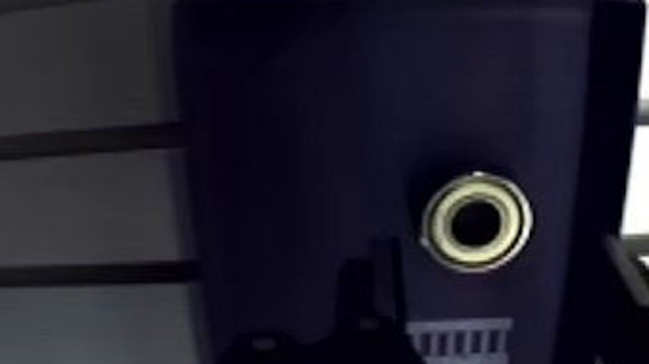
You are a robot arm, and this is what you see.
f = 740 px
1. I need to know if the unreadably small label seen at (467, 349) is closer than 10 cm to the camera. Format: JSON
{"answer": false}
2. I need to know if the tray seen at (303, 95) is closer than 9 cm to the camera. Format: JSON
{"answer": false}
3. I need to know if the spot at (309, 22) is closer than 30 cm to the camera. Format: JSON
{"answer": true}
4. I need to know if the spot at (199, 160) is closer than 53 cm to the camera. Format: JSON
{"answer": true}
